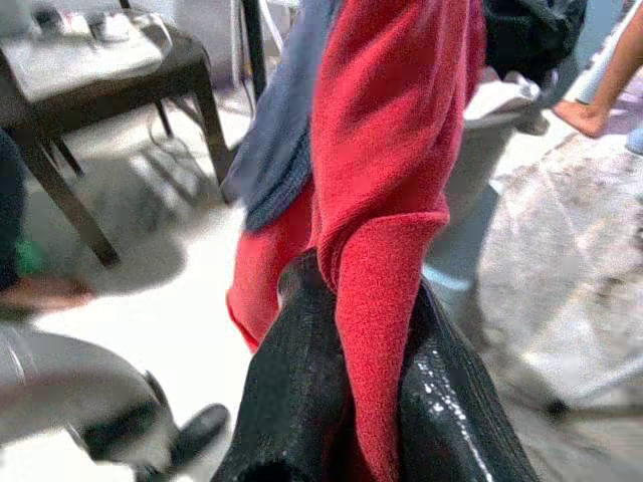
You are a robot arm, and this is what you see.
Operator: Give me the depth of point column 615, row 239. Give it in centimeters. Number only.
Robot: 102.5
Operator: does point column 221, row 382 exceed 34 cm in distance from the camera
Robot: yes
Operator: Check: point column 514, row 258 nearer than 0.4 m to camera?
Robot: no
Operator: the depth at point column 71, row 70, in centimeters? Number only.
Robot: 79.1
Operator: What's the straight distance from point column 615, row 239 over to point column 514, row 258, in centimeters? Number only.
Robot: 27.6
